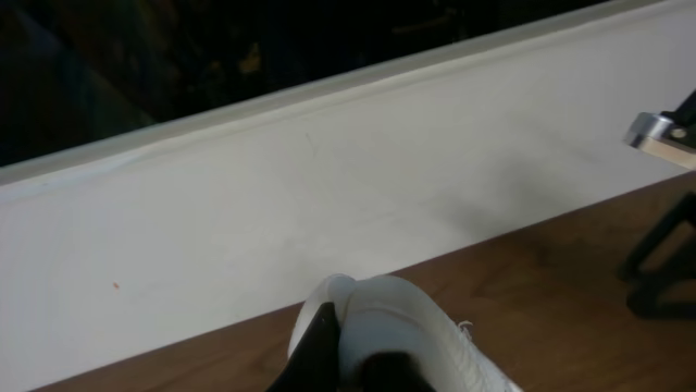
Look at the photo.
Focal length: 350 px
* **depth of the point at (x=407, y=358):** 2.5 in
* **the point at (x=591, y=195)/the point at (x=601, y=95) farther from lens:** the point at (x=591, y=195)
* **Euclidean distance the point at (x=601, y=95) to the point at (x=109, y=148):** 30.2 in
* **the point at (x=52, y=302) z distance from camera:** 21.7 in
* **camera depth of the point at (x=591, y=278):** 23.5 in
* **the point at (x=109, y=148) depth (from camera):** 18.8 in
